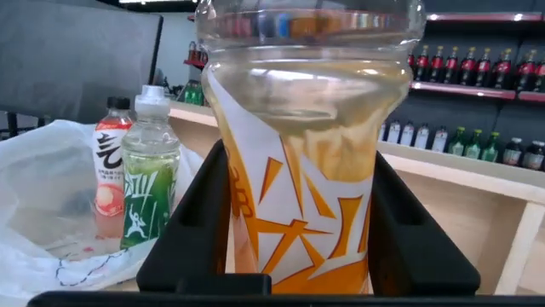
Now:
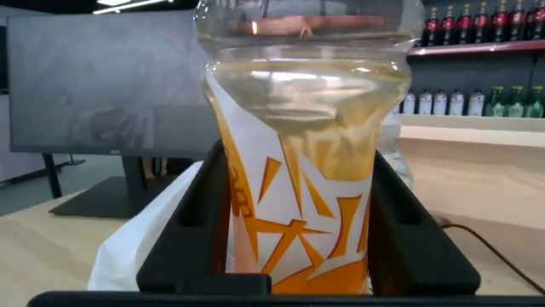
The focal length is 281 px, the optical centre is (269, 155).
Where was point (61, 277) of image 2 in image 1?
out of view
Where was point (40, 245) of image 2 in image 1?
out of view
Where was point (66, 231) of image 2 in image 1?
out of view
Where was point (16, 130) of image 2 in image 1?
out of view
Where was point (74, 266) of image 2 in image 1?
out of view
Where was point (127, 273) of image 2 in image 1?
out of view
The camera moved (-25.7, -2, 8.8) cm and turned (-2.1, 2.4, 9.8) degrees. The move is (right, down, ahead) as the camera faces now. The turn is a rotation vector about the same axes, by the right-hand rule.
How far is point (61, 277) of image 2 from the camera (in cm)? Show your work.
In image 1: out of view, so can't triangulate
Estimated depth: about 38.1 cm
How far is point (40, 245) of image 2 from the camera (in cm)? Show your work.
In image 1: out of view, so can't triangulate
Estimated depth: about 46.0 cm
